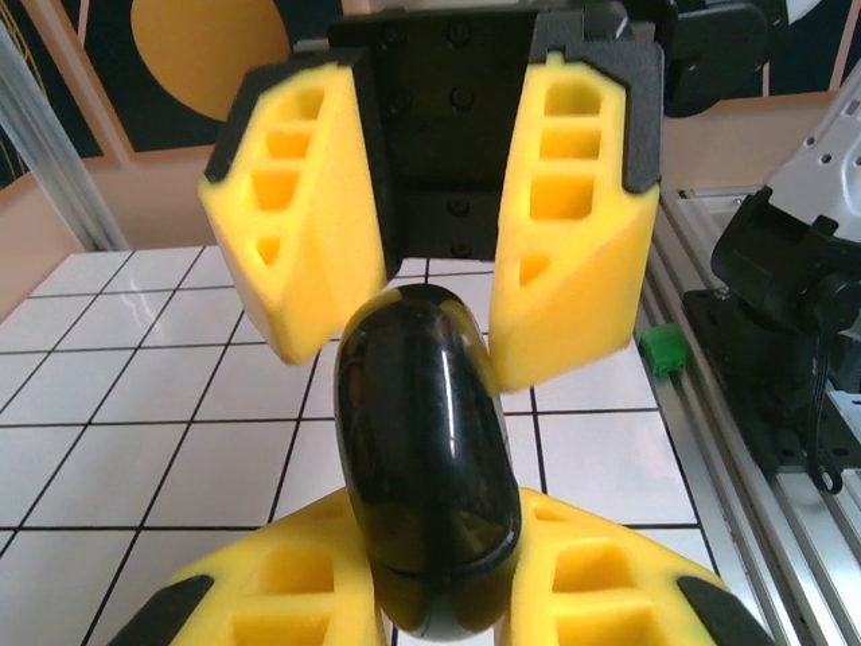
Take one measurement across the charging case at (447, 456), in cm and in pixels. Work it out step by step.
Physical size ≈ 2.1 cm
Edge pixels: (344, 479), (507, 444)
Size in the image = √((507 - 344)² + (479 - 444)²) = 167 px
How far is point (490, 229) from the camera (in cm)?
15.6
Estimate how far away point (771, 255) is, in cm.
34.8
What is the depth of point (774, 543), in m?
0.339
